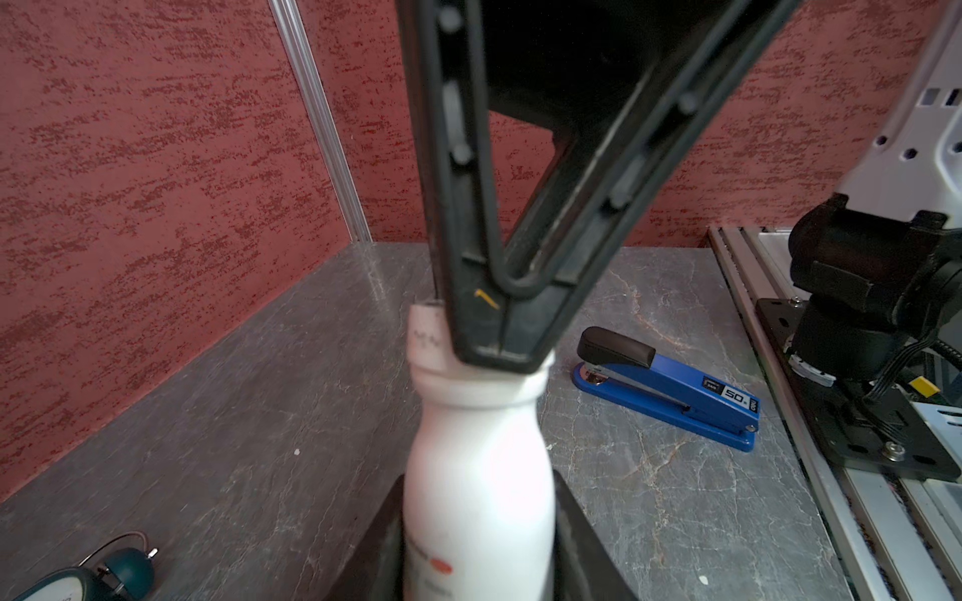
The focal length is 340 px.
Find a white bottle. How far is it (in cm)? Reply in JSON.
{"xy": [479, 483], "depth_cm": 6.3}
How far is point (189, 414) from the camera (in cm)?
40.6
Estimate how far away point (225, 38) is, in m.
0.535
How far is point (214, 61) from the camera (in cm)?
52.1
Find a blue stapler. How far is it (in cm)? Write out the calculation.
Position in the image: (626, 374)
Edge pixels: (656, 419), (678, 362)
Span in the image = sqrt((678 - 656)**2 + (419 - 362)**2) = 61 px
Real span ~ 5.3 cm
Distance = focal length * real span / span in the image = 340 * 5.3 / 61 = 29.5 cm
